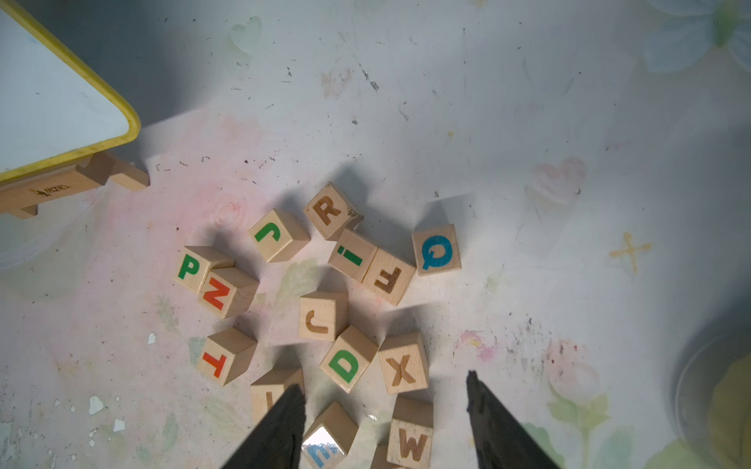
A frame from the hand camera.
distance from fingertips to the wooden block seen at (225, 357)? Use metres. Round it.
Around 0.17 metres.
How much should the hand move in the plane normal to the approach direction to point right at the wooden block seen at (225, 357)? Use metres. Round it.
Left by 0.12 metres, down by 0.09 metres.
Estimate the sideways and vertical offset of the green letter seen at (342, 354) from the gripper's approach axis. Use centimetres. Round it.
Left by 3 centimetres, down by 7 centimetres.
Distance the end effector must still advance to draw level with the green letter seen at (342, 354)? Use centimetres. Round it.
Around 7 centimetres.
